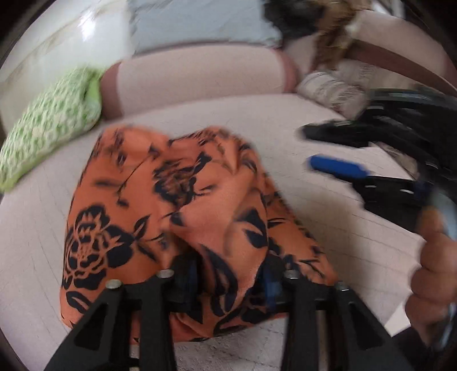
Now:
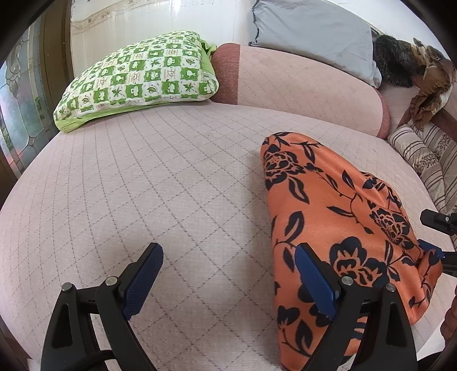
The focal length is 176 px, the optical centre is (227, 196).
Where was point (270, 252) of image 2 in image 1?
hidden
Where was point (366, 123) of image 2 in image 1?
[263, 85]
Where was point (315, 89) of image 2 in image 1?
[192, 73]
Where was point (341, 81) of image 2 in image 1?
[222, 54]
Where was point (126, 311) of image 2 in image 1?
on the gripper
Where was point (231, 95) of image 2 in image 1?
[117, 113]
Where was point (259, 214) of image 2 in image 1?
hidden
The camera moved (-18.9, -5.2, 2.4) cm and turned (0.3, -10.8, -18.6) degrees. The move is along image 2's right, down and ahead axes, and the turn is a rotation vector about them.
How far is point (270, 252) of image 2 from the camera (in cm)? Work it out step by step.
Same point in image 1: hidden, so can't triangulate
Depth by eye: about 17.8 cm
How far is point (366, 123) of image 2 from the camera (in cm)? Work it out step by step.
Same point in image 1: (263, 85)
Lens distortion: too large to triangulate
Depth by eye: about 50.1 cm
